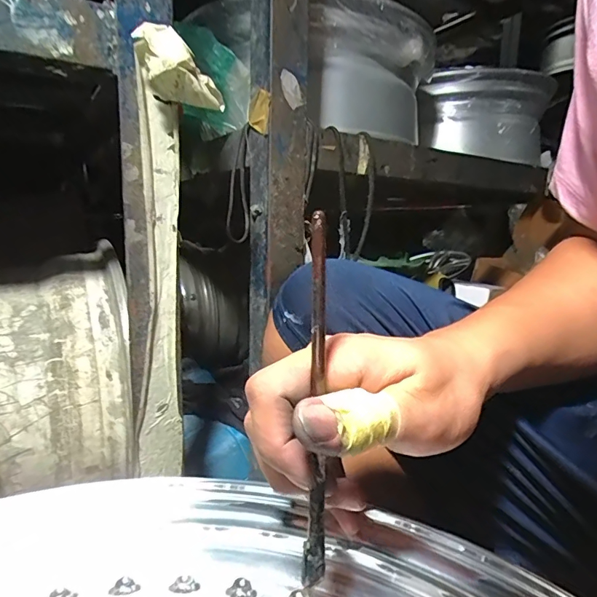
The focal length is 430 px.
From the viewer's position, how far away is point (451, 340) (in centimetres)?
23.1

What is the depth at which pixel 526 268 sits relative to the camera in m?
1.051

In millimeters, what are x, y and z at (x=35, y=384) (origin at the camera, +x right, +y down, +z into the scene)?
(-263, 85, 426)

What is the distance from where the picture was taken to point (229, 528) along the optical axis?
229 mm

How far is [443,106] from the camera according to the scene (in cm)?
97.8

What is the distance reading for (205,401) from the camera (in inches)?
24.74

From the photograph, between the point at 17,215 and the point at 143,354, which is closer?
the point at 143,354

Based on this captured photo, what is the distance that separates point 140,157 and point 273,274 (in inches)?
7.25

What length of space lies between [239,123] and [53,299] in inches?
11.75

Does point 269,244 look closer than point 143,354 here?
No

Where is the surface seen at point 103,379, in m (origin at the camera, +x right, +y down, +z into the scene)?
(-0.202, 0.084, 0.442)

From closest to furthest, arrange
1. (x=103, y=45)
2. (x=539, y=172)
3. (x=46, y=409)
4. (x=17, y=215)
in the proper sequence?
(x=103, y=45) → (x=46, y=409) → (x=539, y=172) → (x=17, y=215)

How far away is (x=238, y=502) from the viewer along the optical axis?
239 mm

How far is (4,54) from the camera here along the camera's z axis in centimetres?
32.1

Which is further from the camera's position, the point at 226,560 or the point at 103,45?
the point at 103,45

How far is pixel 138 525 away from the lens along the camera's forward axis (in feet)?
0.757

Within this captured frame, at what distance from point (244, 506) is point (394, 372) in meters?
0.121

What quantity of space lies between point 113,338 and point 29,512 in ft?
0.812

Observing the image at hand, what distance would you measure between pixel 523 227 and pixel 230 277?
0.896 metres

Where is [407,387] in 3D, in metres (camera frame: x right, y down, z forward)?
(0.047, 0.038, 0.184)

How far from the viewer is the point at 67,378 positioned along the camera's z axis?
0.432 meters

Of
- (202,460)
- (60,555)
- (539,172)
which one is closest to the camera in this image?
(60,555)

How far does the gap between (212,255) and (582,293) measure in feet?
3.864
